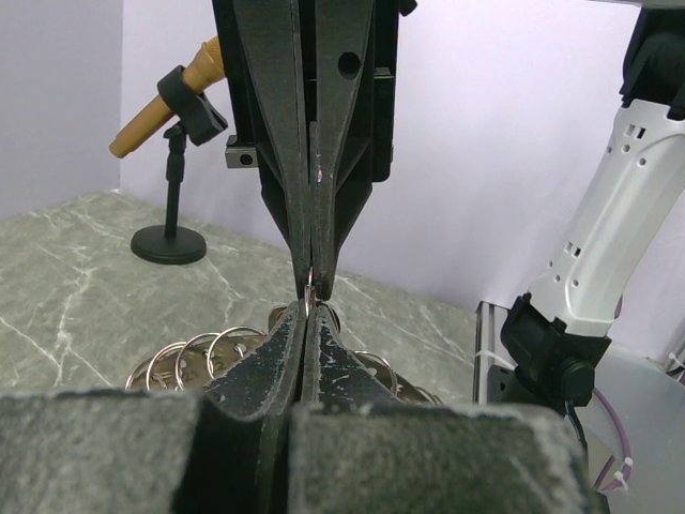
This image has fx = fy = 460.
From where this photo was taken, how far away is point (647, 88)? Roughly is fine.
36 centimetres
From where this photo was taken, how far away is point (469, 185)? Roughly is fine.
72 centimetres
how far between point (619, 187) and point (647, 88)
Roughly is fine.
8 centimetres
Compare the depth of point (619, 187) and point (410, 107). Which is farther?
Point (410, 107)
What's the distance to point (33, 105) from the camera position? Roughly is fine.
66 centimetres
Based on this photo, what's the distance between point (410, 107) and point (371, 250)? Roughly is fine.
24 centimetres
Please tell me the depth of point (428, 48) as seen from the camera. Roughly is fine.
66 centimetres
